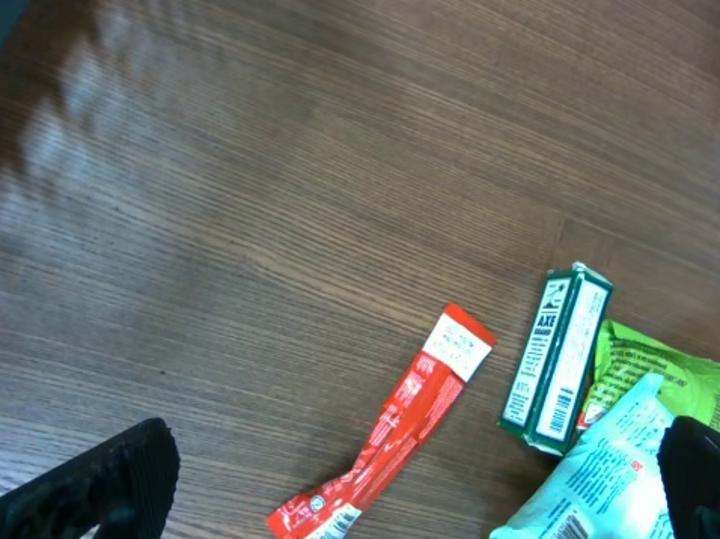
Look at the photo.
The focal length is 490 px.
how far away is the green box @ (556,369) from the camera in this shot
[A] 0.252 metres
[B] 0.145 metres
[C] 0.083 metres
A
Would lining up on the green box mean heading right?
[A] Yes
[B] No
A
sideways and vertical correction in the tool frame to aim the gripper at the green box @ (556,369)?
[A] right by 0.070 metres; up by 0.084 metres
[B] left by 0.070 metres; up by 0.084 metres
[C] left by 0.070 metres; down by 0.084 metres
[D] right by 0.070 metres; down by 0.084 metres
D
